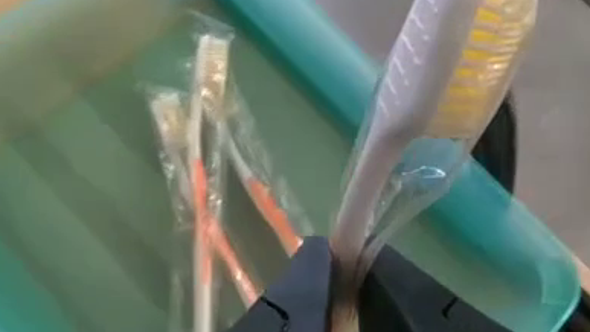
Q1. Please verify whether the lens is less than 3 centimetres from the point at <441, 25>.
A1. No.

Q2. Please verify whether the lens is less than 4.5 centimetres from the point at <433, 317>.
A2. No.

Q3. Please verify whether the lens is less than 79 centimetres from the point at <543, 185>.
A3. No.

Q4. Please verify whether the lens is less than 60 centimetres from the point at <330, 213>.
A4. Yes.

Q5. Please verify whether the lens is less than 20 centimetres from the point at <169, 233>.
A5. No.

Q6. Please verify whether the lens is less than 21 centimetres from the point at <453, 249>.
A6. No.

